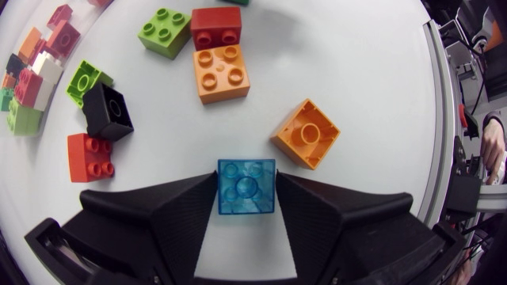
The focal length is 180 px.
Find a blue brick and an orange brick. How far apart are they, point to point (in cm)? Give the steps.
Blue brick: pixel (245, 175), depth ≈ 9.6 cm
Orange brick: pixel (219, 63), depth ≈ 10.5 cm
Gap in the image plane ≈ 6.8 cm
Depth gap = 10.5 − 9.6 = 0.9 cm
Straight-line distance = √(gap in the image plane² + depth gap²) = √(6.8² + 0.9²) = 6.9 cm
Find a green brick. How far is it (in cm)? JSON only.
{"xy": [164, 34], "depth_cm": 10.5}
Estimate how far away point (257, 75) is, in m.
0.13
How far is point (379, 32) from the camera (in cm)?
15.3
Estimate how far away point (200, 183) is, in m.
0.08
